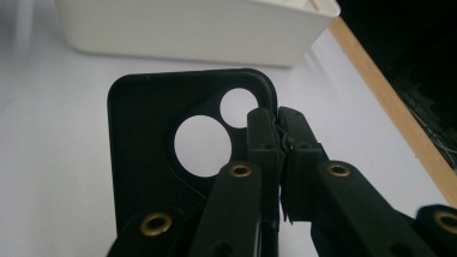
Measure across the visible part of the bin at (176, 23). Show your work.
Real size ≈ 26.3 cm
Edges: (61, 18), (335, 18)
Size in pixels = 335 - 61 = 274 px
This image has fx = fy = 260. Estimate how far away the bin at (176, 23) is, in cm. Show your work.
Depth = focal length · real size / size in pixels = 260 · 26.3 / 274 = 25.0 cm
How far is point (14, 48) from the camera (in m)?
0.229
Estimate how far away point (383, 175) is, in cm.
31.3
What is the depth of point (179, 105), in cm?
8.9
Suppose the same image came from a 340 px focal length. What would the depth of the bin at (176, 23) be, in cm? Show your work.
Depth = focal length · real size / size in pixels = 340 · 26.3 / 274 = 32.6 cm
